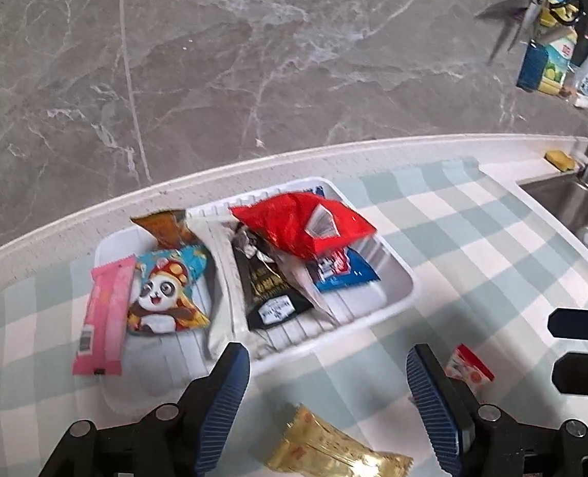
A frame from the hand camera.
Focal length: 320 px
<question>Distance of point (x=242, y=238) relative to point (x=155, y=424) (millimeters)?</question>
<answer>230</answer>
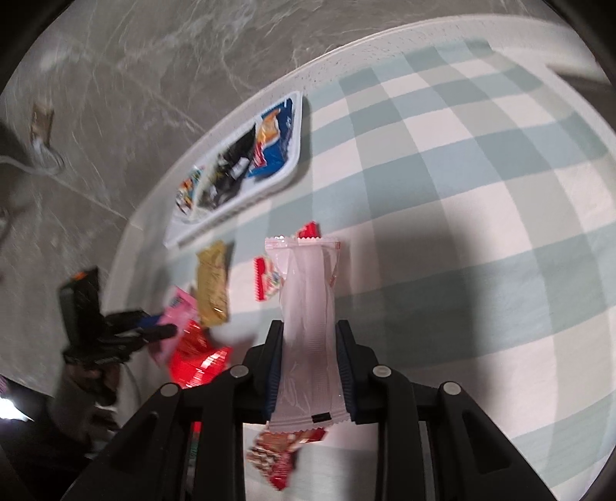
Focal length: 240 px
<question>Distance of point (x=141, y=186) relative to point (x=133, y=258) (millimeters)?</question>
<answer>237</answer>
